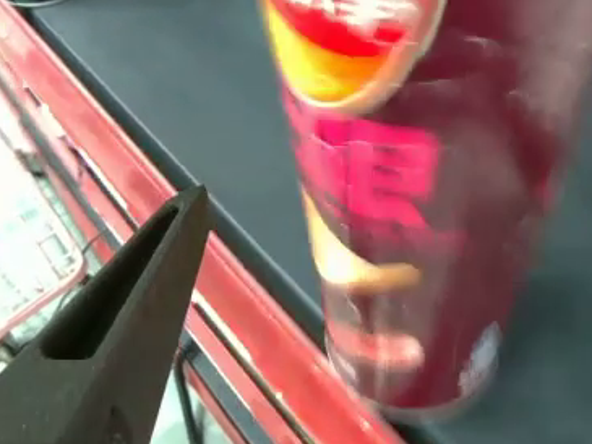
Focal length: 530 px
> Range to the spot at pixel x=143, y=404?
From the lens, the spot at pixel x=143, y=404 is about 9.4 centimeters away.
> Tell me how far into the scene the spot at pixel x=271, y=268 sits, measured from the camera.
The spot at pixel x=271, y=268 is at a depth of 24.2 centimeters.
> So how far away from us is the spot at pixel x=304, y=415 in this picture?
The spot at pixel x=304, y=415 lies at roughly 22.4 centimeters from the camera.
